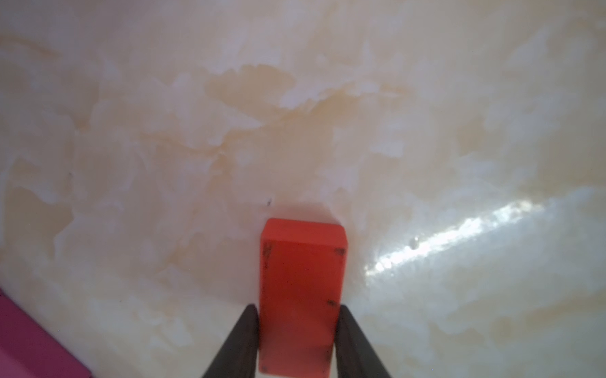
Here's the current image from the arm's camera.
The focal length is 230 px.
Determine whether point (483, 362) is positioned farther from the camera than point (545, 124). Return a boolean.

true

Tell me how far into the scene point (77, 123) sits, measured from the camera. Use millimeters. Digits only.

82

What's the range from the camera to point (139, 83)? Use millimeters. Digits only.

76

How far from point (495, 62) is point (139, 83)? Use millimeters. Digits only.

112

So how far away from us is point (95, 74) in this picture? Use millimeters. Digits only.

76

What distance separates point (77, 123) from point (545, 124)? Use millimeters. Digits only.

157

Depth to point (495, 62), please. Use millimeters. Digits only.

68

